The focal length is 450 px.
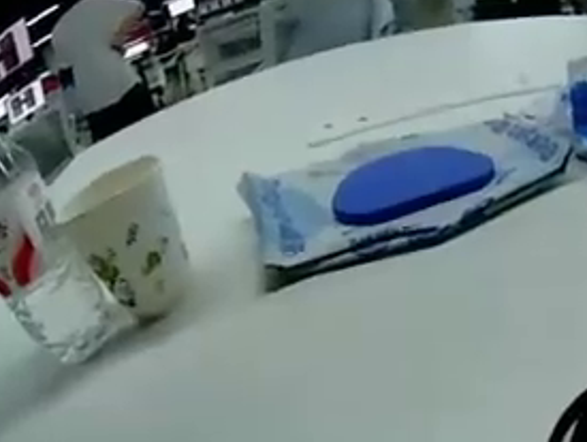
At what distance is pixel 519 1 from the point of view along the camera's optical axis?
215.6cm

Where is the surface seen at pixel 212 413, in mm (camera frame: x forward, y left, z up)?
(188, 40, -82)

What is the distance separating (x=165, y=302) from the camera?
261mm

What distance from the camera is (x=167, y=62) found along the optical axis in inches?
133.89

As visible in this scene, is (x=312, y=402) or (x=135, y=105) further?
(x=135, y=105)

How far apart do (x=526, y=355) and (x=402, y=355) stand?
5.2 centimetres

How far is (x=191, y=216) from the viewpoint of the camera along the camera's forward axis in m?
0.378

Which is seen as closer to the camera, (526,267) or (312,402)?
(312,402)

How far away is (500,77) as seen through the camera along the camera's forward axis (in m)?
0.491

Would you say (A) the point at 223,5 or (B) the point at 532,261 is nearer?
(B) the point at 532,261

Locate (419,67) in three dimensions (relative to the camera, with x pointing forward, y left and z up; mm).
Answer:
(612, -165, 227)

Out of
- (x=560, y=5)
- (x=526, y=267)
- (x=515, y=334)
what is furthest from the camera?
(x=560, y=5)

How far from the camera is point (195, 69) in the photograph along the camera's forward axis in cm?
326.7

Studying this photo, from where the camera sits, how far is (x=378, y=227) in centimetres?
26.0

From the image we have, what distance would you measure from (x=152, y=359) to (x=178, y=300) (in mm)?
43

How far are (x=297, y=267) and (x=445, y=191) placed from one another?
0.101 m

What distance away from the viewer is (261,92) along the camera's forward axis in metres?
0.738

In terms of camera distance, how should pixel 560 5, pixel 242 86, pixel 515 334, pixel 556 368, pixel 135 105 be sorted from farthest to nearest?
pixel 135 105
pixel 560 5
pixel 242 86
pixel 515 334
pixel 556 368

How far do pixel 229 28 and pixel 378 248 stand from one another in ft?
10.308

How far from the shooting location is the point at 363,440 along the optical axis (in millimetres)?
150

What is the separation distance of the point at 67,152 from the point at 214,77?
4.566 ft

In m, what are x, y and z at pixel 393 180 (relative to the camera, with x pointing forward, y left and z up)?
(0.291, -0.064, 0.027)

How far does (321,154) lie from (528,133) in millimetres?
179
